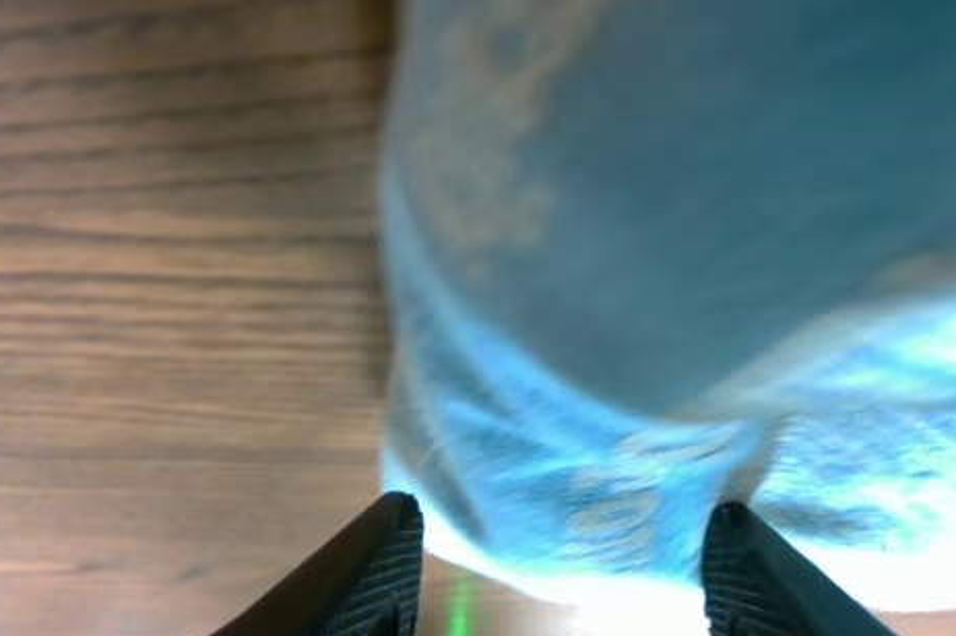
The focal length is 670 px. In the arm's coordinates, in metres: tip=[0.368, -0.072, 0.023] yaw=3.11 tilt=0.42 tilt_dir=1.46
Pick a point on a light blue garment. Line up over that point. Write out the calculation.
Light blue garment: at (806, 176)
Going straight down, the gripper lands at: (569, 360)
Gap right in the image ≈ 0.028 m
Gap up in the image ≈ 0.044 m
Image right, in the arm's axes = (cos(yaw), sin(yaw)) = (cos(3.11), sin(3.11)) = (-1.000, 0.032)
Image up, in the arm's axes = (-sin(yaw), cos(yaw)) = (-0.032, -1.000)
Move = gap right × image right + gap up × image up = 0.028 × (-1.000, 0.032) + 0.044 × (-0.032, -1.000) = (-0.029, -0.043) m
Goal = tip + move = (0.368, -0.072) + (-0.029, -0.043) = (0.339, -0.115) m
Distance to move = √((-0.029)² + (-0.043)²) = 0.052 m
Already lined up (within 0.02 m)? 0.052 ≥ 0.02, so no
